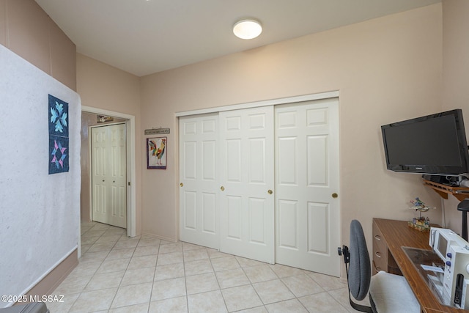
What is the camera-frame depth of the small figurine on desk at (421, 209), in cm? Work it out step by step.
Edge pixels: (418, 197), (418, 230)
True size across the line of sight: about 29.2 cm
Size in pixels = 230 - 197 = 33 px
Focal length: about 210 px
Distance = focal length * true size / size in pixels = 210 * 29.2 / 33 = 185.8 cm
